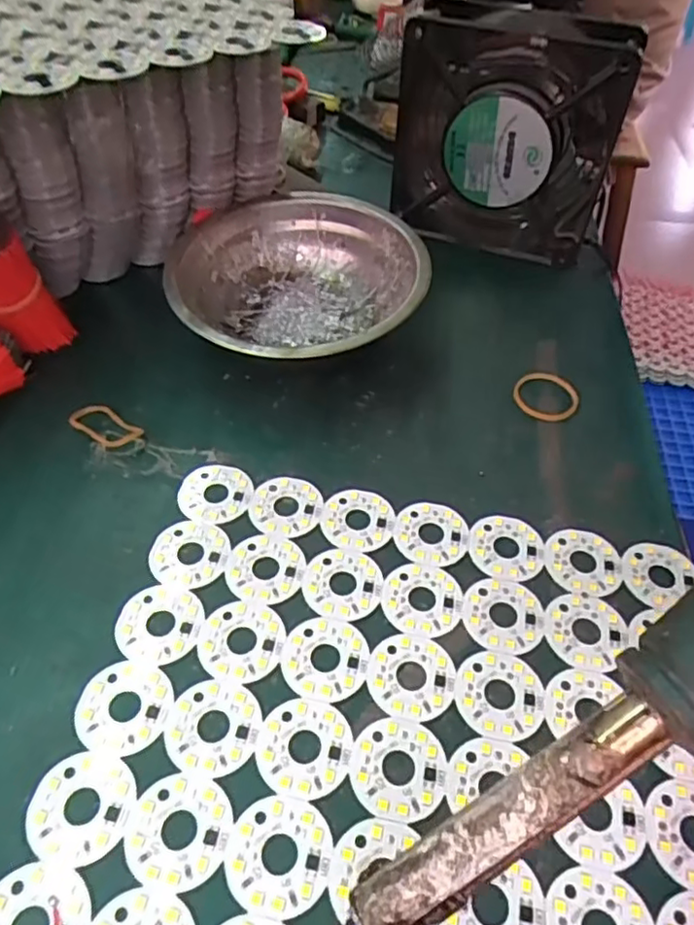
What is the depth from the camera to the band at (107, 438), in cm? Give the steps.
Edge pixels: (80, 409), (134, 443)
True size parallel to the image plane: about 2.9 cm
Size in the image = sqrt((134 - 80)^2 + (443 - 409)^2) = 64 px
Focal length: about 640 px
Distance = focal length * true size / size in the image = 640 * 2.9 / 64 = 29.0 cm
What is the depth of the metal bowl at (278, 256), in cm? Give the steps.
Edge pixels: (163, 276), (431, 276)
True size parallel to the image plane: about 13.9 cm
Size in the image = 431 - 163 = 268 px
Distance = focal length * true size / size in the image = 640 * 13.9 / 268 = 33.2 cm
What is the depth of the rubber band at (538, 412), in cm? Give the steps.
Edge pixels: (512, 397), (579, 397)
True size parallel to the image plane: about 3.3 cm
Size in the image = 579 - 512 = 67 px
Distance = focal length * true size / size in the image = 640 * 3.3 / 67 = 31.5 cm
